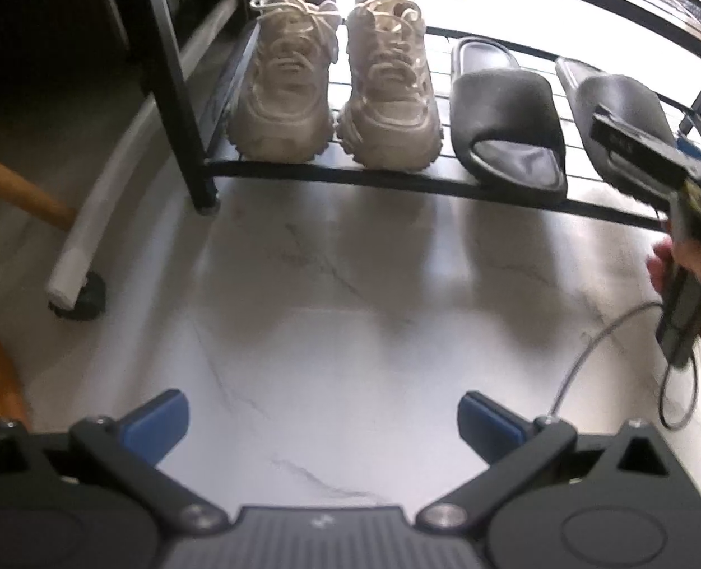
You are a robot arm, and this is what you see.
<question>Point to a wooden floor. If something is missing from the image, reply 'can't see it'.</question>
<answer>can't see it</answer>
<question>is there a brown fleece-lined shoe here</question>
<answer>No.</answer>
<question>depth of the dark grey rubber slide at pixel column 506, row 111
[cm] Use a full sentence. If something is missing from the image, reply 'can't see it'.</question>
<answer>The distance from the camera to the dark grey rubber slide at pixel column 506, row 111 is 33.0 cm.</answer>
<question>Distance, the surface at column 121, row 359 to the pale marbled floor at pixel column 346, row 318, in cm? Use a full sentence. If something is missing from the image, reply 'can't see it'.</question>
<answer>The estimated distance from the pale marbled floor at pixel column 346, row 318 to the surface at column 121, row 359 is 18.4 cm.</answer>
